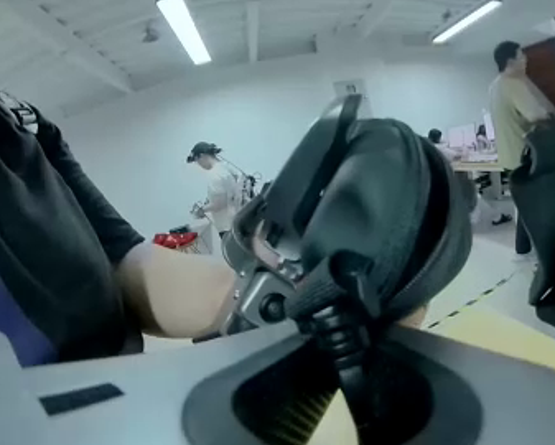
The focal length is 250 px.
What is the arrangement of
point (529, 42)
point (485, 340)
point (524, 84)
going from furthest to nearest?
point (529, 42), point (524, 84), point (485, 340)

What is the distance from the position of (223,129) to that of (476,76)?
4.58 metres

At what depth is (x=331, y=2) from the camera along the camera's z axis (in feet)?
7.32

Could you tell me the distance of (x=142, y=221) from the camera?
3.55 metres

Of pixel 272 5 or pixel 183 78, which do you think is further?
pixel 183 78

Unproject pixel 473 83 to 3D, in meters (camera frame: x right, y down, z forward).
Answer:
(3.450, -2.534, 3.151)

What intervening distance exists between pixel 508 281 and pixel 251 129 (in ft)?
11.28

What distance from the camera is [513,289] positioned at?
50.27 inches

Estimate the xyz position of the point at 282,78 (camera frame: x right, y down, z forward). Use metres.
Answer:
(-0.002, -2.054, 3.249)

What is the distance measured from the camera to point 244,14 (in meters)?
2.29

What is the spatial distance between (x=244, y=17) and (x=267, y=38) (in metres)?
0.70

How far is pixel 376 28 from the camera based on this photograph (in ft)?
9.45

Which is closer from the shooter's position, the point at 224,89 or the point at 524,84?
the point at 524,84

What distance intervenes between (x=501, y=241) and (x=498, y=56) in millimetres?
1773

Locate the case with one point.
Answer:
(386, 215)

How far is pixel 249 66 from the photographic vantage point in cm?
321.4

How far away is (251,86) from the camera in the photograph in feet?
10.74

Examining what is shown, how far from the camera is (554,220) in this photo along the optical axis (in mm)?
608
